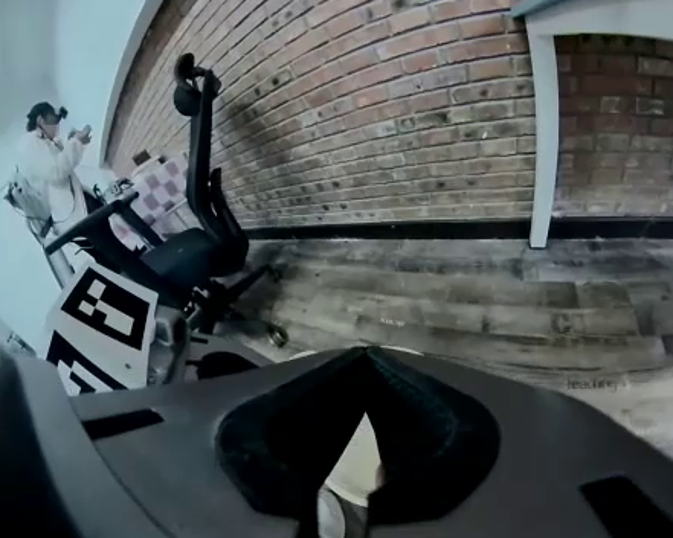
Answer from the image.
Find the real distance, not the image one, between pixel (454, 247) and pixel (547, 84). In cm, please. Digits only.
63.8
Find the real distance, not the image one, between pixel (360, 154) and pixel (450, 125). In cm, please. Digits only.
33.9
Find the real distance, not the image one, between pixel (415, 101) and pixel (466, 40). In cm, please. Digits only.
22.5
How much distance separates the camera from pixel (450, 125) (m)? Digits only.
0.553
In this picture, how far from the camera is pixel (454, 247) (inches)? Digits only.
33.0
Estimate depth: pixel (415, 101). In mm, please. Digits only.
546
